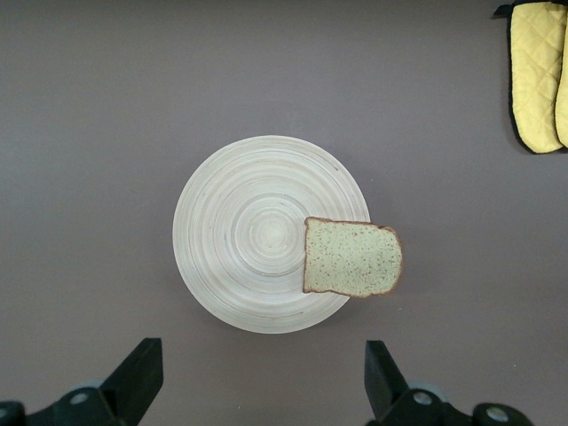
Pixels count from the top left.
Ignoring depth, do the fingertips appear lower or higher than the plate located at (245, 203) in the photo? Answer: lower
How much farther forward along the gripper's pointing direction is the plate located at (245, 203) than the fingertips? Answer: about 0.380 metres
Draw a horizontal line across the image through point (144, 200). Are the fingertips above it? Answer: no
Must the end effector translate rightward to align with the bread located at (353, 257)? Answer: yes
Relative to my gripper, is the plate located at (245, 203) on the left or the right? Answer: left
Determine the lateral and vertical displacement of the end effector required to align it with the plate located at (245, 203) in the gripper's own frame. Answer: 0.055 metres to the left and 0.050 metres up
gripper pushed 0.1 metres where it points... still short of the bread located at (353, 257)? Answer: yes
